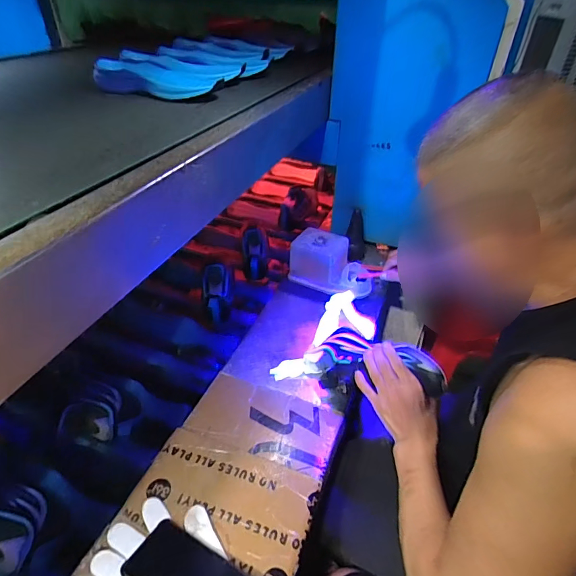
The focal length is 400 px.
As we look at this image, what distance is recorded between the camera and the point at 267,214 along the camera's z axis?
56.37 inches

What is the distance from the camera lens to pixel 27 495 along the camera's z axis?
586mm

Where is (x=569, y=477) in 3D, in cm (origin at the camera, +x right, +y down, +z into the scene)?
(24.2, 16.3, 34.3)

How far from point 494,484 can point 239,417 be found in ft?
1.35

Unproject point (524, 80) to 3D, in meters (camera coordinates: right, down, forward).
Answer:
(0.238, -0.208, 0.402)

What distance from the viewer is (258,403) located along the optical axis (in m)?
0.70

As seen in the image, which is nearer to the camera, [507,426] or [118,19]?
[507,426]

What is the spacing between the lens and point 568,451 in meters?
0.35

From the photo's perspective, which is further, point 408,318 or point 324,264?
point 408,318

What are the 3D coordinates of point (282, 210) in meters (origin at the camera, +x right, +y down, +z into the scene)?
(-0.016, -0.241, 1.251)

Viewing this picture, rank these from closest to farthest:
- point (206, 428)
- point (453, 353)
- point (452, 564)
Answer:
point (452, 564) → point (206, 428) → point (453, 353)

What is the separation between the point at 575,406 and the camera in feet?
1.15

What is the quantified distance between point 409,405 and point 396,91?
67.9cm

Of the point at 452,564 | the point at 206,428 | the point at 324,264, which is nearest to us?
the point at 452,564

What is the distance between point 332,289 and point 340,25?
22.61 inches

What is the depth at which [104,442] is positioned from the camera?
667 millimetres

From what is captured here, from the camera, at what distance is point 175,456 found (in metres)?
0.62

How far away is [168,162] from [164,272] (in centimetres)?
70.1

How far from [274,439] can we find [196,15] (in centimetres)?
105.3

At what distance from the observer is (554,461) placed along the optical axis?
35.1 centimetres

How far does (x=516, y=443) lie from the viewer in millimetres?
370

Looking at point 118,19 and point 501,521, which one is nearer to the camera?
point 501,521

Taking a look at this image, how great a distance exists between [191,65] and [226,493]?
778 millimetres
